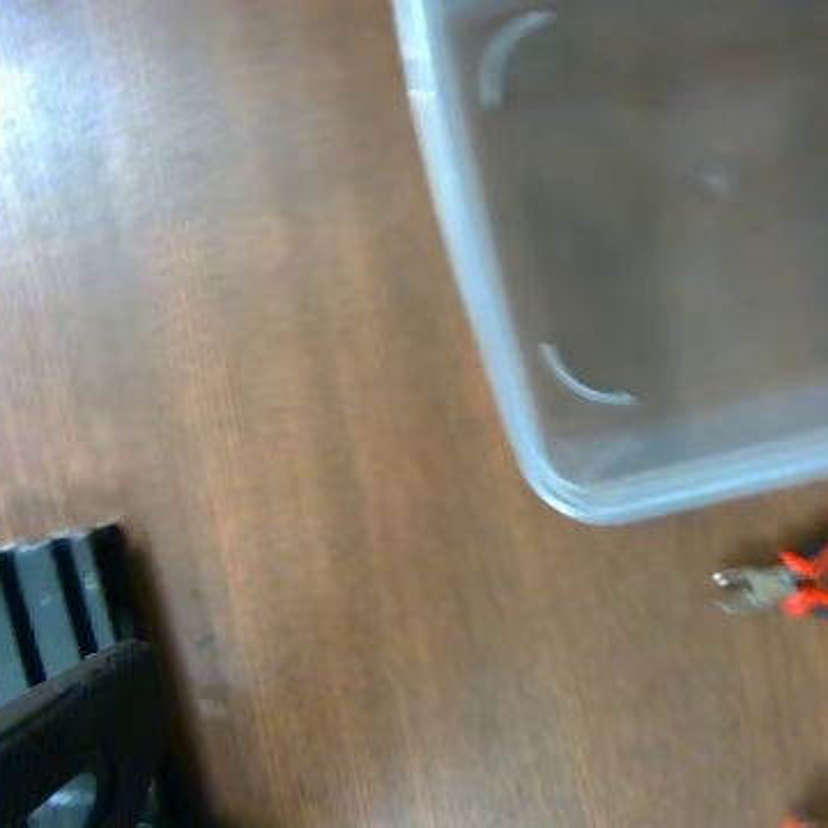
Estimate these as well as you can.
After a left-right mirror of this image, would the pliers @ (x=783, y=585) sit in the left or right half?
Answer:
left
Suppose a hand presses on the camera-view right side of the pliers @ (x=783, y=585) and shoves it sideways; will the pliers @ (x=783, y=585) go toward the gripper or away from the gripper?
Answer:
toward the gripper
